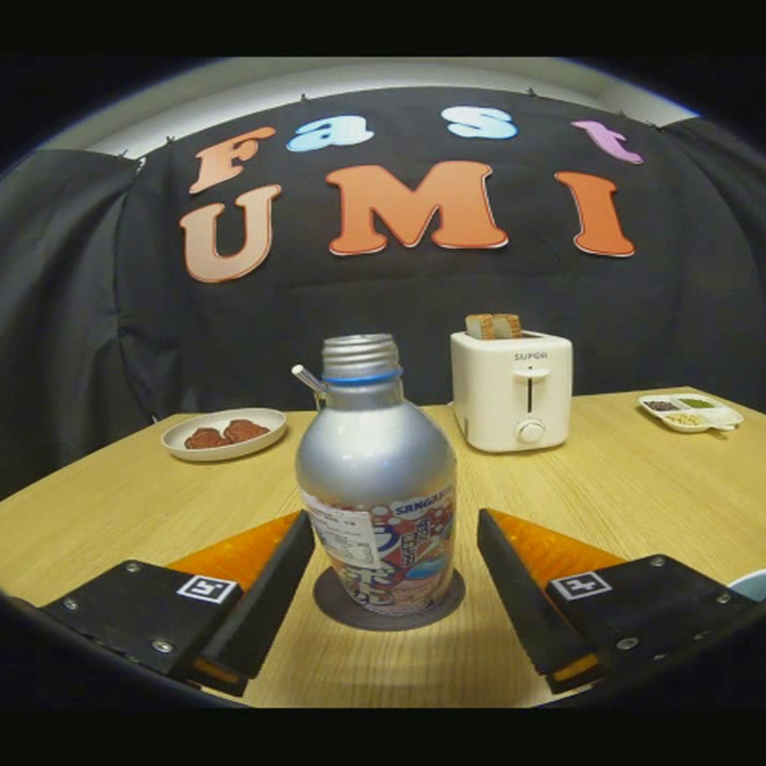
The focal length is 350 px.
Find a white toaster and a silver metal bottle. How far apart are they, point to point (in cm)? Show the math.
White toaster: pixel (512, 388), depth ≈ 38.4 cm
Silver metal bottle: pixel (376, 468), depth ≈ 12.8 cm
Difference across the image ≈ 15.7 cm
Depth difference = 38.4 - 12.8 = 25.6 cm
Total distance = √(difference across the image² + depth difference²) = √(15.7² + 25.6²) = 30.0 cm
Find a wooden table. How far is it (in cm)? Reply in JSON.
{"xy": [652, 489], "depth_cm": 25.6}
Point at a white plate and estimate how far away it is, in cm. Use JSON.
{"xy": [225, 433], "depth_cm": 53.8}
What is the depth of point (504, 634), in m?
0.142
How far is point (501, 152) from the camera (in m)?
0.570
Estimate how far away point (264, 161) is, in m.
0.700
